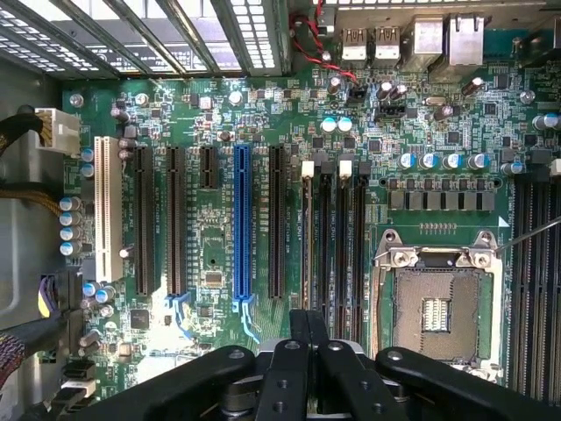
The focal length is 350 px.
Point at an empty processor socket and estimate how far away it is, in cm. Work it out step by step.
Location: (435, 311)
Opposite edges: (394, 313), (478, 315)
Apparent size = √((478 − 394)² + (315 − 313)²) = 84 px
Physical size ≈ 4.9 cm
Depth = focal length × physical size ÷ apparent size = 350 × 4.9 ÷ 84 = 20.4 cm
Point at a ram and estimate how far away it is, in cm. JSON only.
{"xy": [306, 237], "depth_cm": 20.8}
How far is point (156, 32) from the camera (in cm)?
15.6
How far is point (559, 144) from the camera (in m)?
0.199
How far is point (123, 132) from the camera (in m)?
0.212
